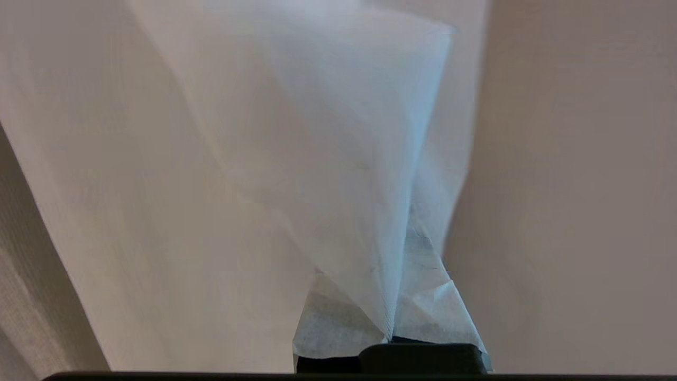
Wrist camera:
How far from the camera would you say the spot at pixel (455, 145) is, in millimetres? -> 198 mm
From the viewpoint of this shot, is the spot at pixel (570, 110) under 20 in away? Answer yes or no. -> yes
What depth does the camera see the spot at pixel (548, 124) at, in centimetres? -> 17.0 cm
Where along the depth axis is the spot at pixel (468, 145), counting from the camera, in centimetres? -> 19.6 cm
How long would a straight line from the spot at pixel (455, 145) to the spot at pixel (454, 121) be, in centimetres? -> 1.4 cm
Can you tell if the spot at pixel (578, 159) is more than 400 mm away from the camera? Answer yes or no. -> no
